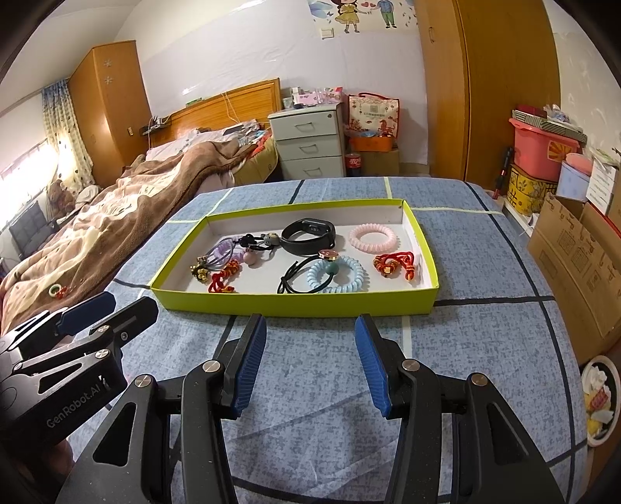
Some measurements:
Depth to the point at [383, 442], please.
11.4 centimetres
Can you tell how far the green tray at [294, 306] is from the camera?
18.9 centimetres
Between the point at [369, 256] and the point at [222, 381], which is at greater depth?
the point at [369, 256]
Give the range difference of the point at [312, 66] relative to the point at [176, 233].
92.8 centimetres
